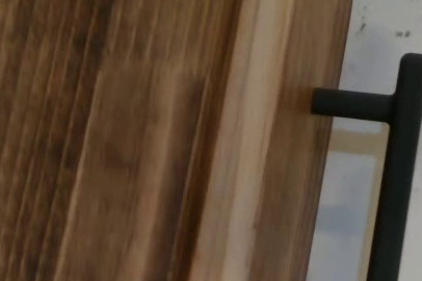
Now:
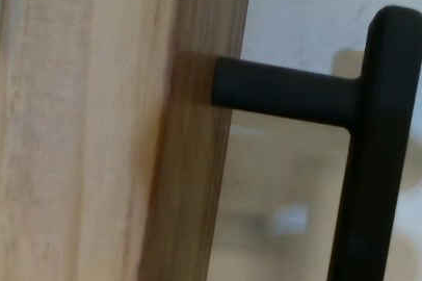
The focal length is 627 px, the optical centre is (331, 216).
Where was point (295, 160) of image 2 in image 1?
out of view
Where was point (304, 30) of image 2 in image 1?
out of view
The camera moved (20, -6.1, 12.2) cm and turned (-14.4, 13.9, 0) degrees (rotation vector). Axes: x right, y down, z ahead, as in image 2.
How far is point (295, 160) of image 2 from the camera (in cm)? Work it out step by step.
Match in image 1: out of view, so can't triangulate
Estimated depth ≈ 24.3 cm
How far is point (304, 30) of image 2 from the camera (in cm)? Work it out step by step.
Match in image 1: out of view, so can't triangulate
Estimated depth ≈ 23.9 cm
